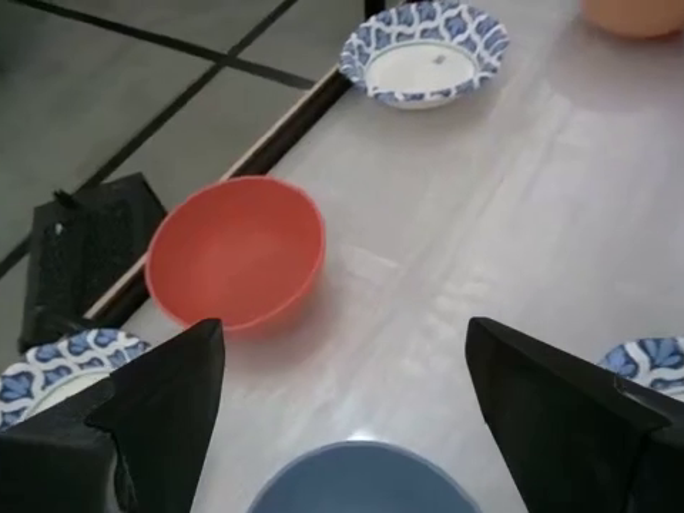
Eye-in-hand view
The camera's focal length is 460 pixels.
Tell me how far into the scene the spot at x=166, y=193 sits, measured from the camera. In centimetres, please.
145.5 cm
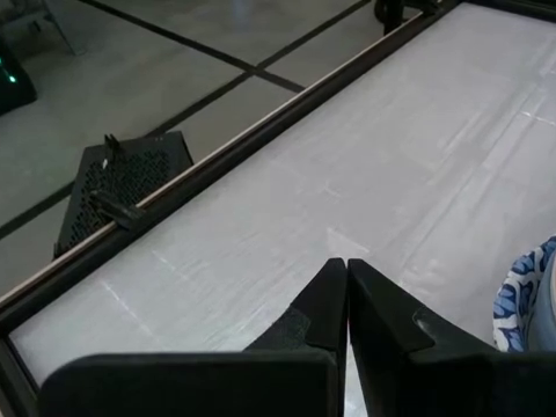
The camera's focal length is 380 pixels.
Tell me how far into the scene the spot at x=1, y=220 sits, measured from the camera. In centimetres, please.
143.6 cm
